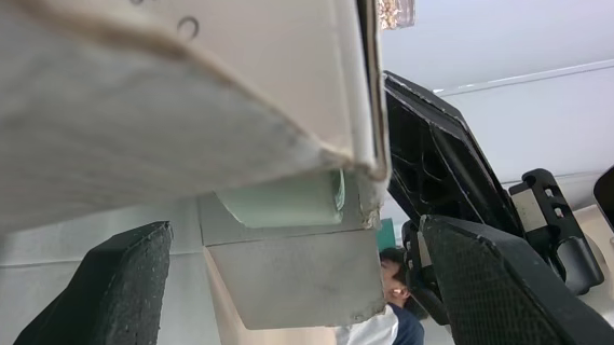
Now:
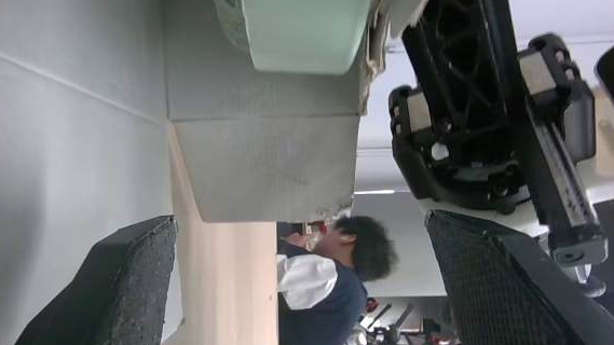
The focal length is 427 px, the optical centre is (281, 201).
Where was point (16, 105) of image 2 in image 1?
hidden
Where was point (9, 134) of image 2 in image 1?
hidden
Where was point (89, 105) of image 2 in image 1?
hidden
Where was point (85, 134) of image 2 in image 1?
hidden
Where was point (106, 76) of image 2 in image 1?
hidden
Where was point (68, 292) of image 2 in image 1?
on the gripper
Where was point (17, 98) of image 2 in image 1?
hidden
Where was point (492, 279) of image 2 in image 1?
on the gripper
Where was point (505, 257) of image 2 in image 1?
on the gripper
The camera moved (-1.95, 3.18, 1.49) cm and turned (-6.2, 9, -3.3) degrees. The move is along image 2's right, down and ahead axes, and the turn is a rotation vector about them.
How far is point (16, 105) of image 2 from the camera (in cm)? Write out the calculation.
In image 1: hidden, so can't triangulate
Depth by eye: about 9.2 cm
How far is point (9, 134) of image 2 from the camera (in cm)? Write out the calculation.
In image 1: hidden, so can't triangulate
Depth by eye: about 9.0 cm
